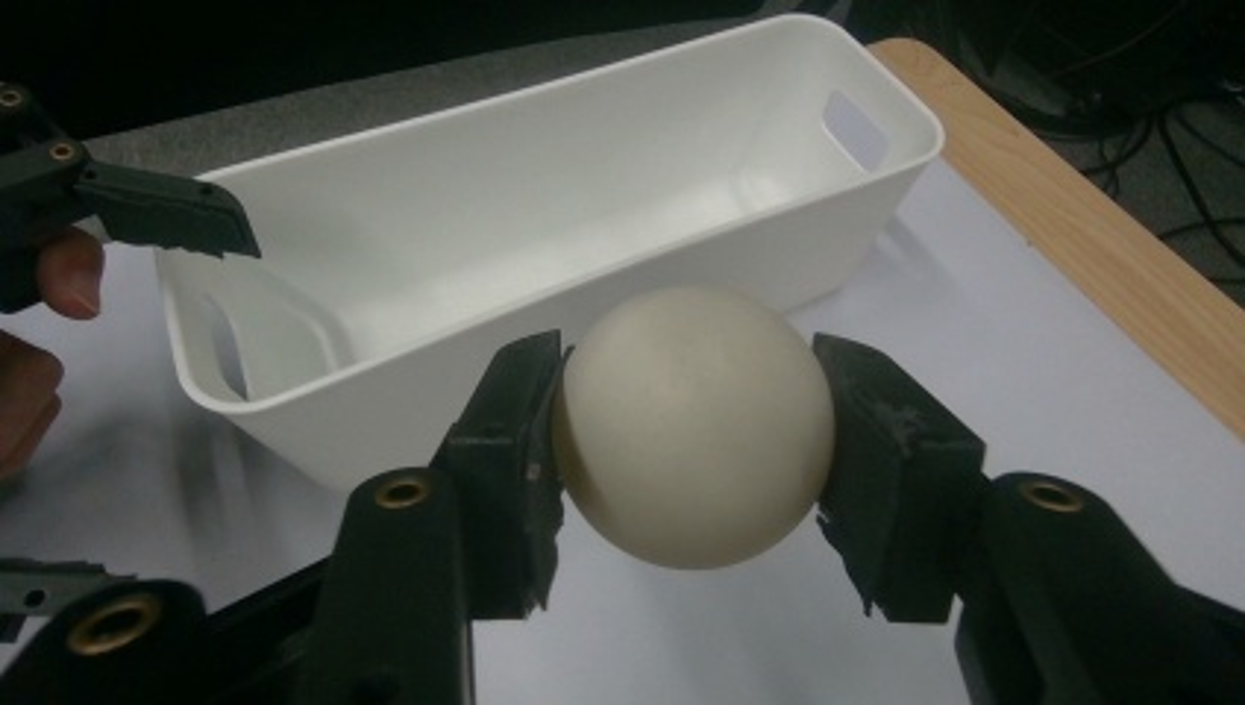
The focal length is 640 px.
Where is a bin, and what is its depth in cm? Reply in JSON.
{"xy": [485, 221], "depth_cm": 29.2}
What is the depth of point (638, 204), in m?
0.33
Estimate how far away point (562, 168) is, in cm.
28.8
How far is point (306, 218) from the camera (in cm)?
24.7
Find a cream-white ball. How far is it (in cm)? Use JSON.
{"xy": [694, 424], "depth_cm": 8.0}
